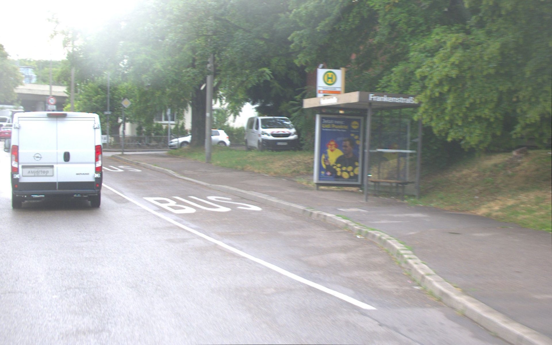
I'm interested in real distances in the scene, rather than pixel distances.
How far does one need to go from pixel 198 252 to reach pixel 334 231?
12.7ft

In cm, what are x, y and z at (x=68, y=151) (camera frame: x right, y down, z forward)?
(-449, -39, 2154)

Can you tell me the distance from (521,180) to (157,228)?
8426 mm

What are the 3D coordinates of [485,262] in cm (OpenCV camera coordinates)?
(267, 117, 1244)

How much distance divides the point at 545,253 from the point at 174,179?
21.5 meters

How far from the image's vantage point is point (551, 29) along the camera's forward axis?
19569 mm

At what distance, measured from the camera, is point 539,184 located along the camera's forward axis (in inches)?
812

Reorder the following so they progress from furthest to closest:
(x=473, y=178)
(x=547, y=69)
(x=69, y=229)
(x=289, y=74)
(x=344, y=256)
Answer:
(x=289, y=74), (x=473, y=178), (x=547, y=69), (x=69, y=229), (x=344, y=256)

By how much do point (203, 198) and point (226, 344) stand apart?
17.9 meters

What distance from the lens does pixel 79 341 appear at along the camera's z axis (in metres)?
8.11

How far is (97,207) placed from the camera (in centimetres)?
2258

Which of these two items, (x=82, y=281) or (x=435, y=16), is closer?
(x=82, y=281)

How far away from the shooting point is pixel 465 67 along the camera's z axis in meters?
19.9

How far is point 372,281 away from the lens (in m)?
11.6

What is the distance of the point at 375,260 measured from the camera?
45.0 ft

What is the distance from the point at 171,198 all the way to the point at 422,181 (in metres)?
6.58

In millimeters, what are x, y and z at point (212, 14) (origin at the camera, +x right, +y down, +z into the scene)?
(-2359, -5850, 37504)

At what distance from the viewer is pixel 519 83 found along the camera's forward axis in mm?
19539

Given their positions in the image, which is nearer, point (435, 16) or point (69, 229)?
point (69, 229)

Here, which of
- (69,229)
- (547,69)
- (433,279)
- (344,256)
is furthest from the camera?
(547,69)

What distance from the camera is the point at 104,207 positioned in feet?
74.3

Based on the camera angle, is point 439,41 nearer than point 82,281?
No

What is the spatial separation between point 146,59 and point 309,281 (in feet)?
127
